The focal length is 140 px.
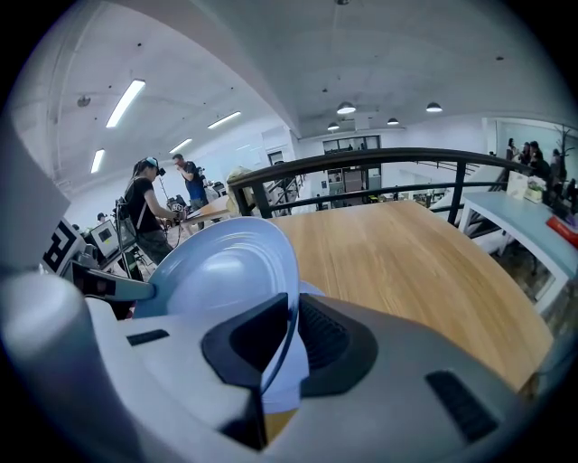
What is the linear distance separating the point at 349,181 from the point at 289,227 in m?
7.200

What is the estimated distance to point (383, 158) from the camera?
585 mm

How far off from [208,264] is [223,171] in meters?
5.669

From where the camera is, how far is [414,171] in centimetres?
462.2

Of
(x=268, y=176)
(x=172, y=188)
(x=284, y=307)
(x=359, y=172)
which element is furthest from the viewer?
(x=359, y=172)

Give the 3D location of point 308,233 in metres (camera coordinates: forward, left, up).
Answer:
(0.504, -0.055, -0.022)

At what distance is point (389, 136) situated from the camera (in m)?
4.850

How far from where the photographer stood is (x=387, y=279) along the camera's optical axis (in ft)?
0.842

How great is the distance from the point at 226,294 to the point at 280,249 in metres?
0.090

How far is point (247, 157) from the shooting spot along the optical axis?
4.519m

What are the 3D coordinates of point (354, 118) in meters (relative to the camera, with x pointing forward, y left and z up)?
(4.441, -2.518, 4.555)

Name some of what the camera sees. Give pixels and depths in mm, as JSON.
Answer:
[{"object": "plate", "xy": [226, 271], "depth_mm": 165}]

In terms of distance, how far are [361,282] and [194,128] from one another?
6.111 m

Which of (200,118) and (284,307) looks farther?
(200,118)

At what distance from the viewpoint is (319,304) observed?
0.082 metres

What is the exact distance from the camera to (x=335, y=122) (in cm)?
477.7

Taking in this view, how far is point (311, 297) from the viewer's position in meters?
0.092

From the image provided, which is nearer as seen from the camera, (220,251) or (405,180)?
(220,251)
